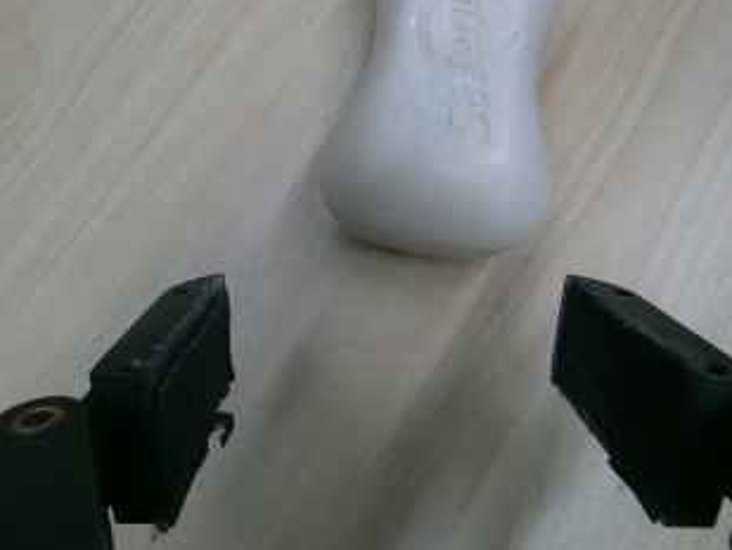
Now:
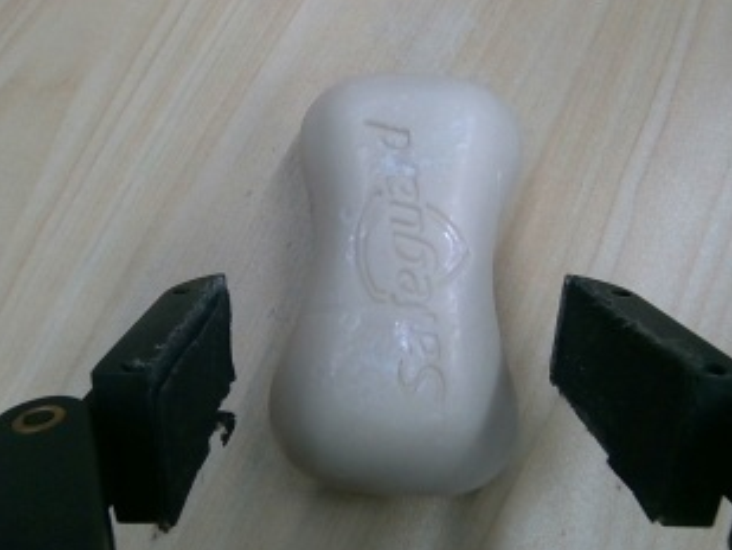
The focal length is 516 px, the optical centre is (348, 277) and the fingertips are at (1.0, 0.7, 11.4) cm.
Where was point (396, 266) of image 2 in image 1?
[453, 35]
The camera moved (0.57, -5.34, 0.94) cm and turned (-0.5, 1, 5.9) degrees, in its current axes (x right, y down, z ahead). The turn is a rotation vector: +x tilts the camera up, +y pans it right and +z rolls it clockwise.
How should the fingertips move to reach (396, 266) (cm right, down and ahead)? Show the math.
Match in image 1: (453, 35)
Lens distortion: small
With the camera's turn undone = (453, 35) rotated by (0.5, -1, -5.9) degrees = (418, 21)
Parallax in y = 21 - 266 = -245 px
Pixels from centre = 21 - 277 = -256 px
Depth = (focal length × move down - pixels from centre × move ahead) / parallax = (516 × (-5.34) - (-256) × 0.94) / (-245) = (-2755.44 - (-240.64)) / (-245) = -2514.8 / (-245) = 10.3 cm
Right of the camera = (x - centre x) × depth / focal length = (396 - 348) × 10.3 / 516 = 1.0 cm
Down from the camera = (y - centre y) × depth / focal length = (266 - 277) × 10.3 / 516 = -0.2 cm
From the fingertips = (right, down, depth) - fingertips = (1.0, -0.2, 10.3) - (1.0, 0.7, 11.4) = (0.0, -0.9, -1.1) cm
Is that point where the fingertips would close? maybe
